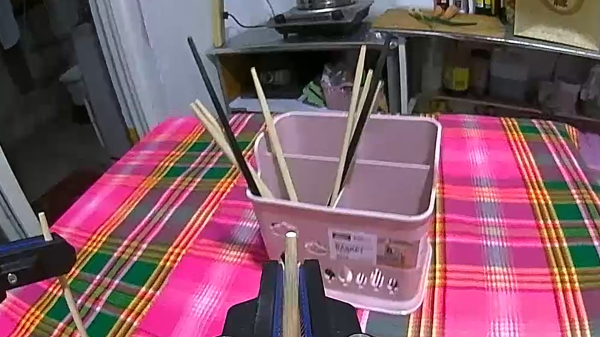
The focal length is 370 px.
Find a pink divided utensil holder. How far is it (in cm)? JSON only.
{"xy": [371, 244], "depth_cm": 27.1}
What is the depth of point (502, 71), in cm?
125.0
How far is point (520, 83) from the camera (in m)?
1.23
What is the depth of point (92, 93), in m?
1.84
